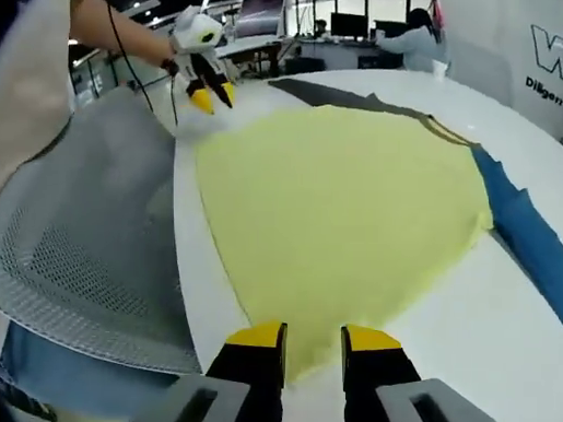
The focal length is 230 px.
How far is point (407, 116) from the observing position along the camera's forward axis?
1.216 ft

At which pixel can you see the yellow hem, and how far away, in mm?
[307, 355], 127 mm

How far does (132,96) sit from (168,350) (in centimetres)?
41.2

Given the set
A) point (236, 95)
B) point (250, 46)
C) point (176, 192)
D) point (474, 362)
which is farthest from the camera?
point (250, 46)

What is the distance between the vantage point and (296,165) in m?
0.277

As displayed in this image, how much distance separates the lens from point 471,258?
0.507 feet

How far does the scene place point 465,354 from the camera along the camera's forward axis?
0.330 feet

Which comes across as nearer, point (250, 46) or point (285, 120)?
point (285, 120)

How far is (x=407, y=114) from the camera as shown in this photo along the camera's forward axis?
0.378 m

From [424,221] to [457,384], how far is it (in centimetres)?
15.2

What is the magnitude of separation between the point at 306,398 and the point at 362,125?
14.64 inches

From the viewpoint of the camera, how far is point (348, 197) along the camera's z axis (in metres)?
0.227

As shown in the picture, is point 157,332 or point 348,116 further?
point 348,116

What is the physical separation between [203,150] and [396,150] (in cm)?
28.6

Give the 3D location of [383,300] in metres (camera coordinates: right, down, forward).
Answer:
(0.072, 0.064, 0.147)

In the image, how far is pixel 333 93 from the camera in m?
0.494

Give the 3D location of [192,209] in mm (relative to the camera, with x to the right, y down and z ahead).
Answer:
(-99, -2, 246)

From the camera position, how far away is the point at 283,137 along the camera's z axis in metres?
0.337
